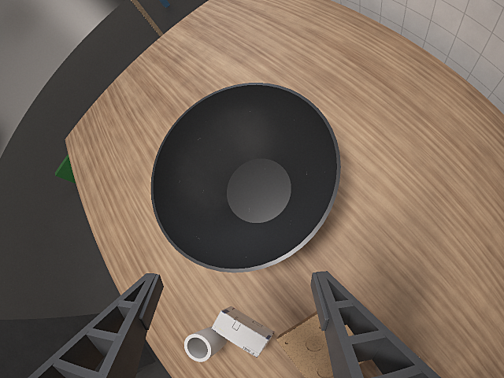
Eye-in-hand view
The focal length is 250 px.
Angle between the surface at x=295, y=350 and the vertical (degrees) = 90
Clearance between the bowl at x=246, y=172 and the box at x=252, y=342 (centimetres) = 7.2
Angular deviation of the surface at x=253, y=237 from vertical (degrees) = 43
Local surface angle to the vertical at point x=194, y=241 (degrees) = 24
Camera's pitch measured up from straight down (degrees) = 23
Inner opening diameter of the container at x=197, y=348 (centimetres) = 2.8
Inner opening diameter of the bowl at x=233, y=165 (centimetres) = 20.4
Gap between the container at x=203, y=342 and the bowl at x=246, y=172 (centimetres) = 9.6
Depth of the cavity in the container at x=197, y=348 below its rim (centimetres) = 5.2
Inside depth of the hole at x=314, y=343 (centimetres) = 0.4
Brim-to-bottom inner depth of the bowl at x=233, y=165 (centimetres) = 9.2
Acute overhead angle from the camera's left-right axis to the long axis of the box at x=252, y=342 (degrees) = 29
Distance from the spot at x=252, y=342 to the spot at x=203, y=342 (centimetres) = 7.9
